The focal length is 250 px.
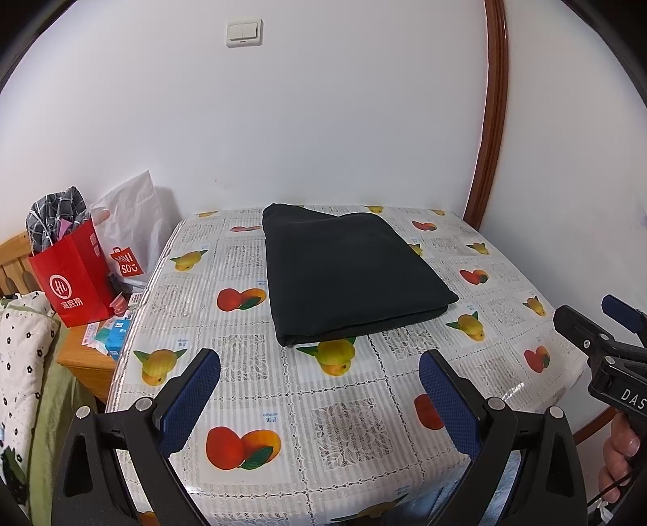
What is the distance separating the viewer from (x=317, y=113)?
54.1 cm

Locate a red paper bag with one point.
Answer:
(73,279)

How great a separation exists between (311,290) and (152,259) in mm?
497

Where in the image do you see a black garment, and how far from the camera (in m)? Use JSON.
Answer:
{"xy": [348, 275], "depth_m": 0.359}

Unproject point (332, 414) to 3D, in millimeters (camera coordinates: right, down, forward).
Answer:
(13, 150, 251)

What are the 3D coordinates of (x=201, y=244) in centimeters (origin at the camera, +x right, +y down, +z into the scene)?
(-26.3, -8.0, 50.5)

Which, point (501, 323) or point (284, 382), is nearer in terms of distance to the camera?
point (284, 382)

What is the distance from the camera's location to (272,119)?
0.532m

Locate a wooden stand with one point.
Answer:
(89, 356)

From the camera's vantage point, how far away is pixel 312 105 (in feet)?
1.725

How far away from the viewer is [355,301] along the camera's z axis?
0.331m

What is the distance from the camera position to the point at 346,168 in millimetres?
649

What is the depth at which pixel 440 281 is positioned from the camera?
1.218 ft

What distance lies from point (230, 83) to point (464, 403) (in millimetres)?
704

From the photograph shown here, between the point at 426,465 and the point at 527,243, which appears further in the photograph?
the point at 527,243

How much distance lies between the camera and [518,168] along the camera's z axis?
547 millimetres

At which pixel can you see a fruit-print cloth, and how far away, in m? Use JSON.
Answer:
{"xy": [332, 425], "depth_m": 0.240}

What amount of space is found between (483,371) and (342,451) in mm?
237

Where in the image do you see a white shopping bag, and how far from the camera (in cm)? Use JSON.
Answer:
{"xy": [130, 235], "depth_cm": 48.8}

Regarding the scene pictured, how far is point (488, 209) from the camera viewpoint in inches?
28.58

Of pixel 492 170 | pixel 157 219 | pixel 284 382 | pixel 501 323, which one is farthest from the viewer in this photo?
pixel 492 170

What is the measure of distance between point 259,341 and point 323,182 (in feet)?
1.641
